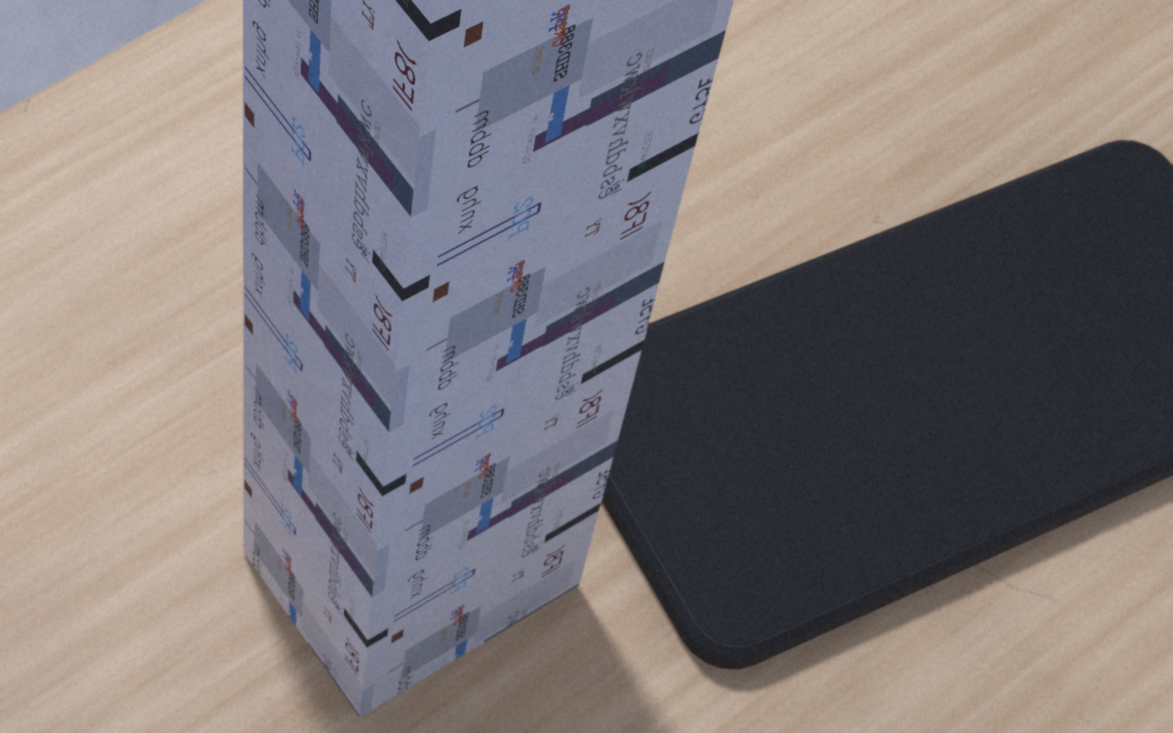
Give me the depth of the phone at (903, 406). No need to be exact. Maybe 49 cm.
Along the viewing direction, how far away is the point at (643, 329)? No need to be exact. About 39 cm from the camera.
Estimate the distance between the camera and the point at (1087, 618). No need to be exact. About 48 cm from the camera.
Which is at a greater distance from the camera, the point at (695, 124) or the point at (656, 470)? That would be the point at (656, 470).
Work out how far the point at (248, 723) is from the point at (695, 124). No need to be exact. They're about 16 cm apart.
What is the distance between the camera and the point at (963, 92)? No need to be exact. Close to 54 cm.
Find the real distance, not the image one, between the phone at (903, 406) and the point at (963, 92). No need to be exact. They're about 9 cm apart.
depth of the point at (248, 723)
No need to be exact. Roughly 45 cm.
